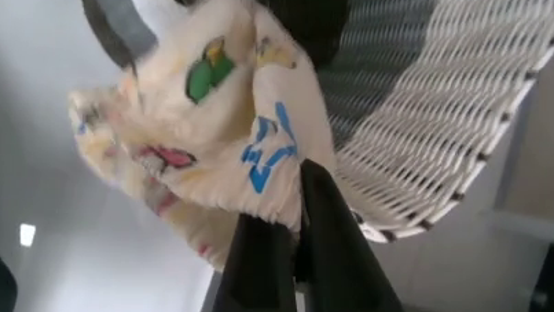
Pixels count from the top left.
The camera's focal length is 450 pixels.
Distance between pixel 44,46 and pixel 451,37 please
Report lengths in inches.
Roughly 20.3 in in a straight line.
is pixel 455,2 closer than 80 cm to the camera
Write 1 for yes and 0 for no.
1
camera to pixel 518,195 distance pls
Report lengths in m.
I'd estimate 0.950 m.
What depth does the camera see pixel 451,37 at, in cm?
42.9 cm from the camera.
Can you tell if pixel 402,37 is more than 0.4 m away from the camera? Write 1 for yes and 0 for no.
1
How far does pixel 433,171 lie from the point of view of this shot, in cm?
Around 35.3 cm.
